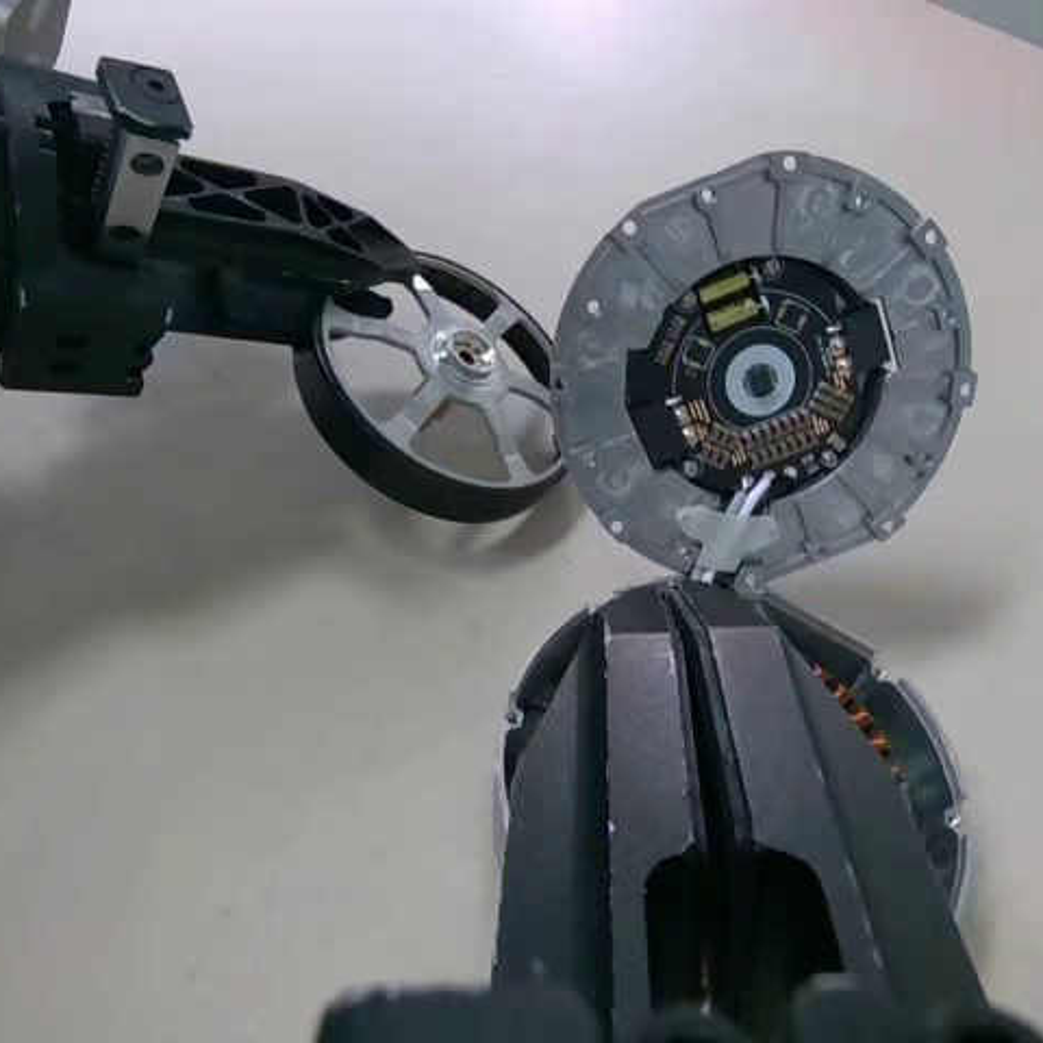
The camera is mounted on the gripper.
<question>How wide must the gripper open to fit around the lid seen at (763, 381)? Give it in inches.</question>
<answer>3.5 inches</answer>
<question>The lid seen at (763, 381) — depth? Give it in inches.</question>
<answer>7.2 inches</answer>
